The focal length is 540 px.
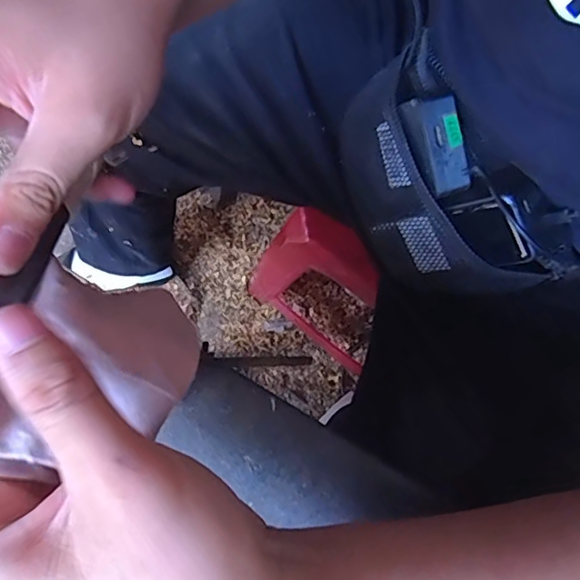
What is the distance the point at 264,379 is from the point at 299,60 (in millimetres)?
612

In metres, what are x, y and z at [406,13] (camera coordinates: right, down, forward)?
(0.100, -0.236, 0.457)

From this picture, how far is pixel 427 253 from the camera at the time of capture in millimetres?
423

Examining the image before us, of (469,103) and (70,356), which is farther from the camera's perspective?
(469,103)

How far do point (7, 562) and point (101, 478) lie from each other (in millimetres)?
34

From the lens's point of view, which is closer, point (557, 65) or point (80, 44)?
point (80, 44)

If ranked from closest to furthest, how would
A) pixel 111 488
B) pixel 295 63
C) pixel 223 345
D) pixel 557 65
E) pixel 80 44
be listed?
pixel 111 488, pixel 80 44, pixel 557 65, pixel 295 63, pixel 223 345

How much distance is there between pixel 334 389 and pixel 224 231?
36.3 cm

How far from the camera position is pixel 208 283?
1.002 meters

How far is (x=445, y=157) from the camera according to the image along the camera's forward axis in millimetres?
383

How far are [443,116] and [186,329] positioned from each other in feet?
0.834

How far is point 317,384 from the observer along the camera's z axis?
96.6 centimetres

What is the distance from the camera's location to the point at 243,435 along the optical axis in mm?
261

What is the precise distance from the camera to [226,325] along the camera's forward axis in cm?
98.3

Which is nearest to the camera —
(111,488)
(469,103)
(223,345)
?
(111,488)

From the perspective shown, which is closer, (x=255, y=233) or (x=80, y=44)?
(x=80, y=44)

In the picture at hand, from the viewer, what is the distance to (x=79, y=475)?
0.143 metres

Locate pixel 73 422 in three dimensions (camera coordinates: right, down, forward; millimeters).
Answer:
(-59, 36, 145)

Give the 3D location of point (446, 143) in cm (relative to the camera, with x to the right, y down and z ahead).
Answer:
(11.1, -10.4, 38.2)

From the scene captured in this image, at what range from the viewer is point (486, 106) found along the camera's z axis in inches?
13.87

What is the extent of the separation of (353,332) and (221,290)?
0.838 ft

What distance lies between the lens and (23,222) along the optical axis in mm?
183
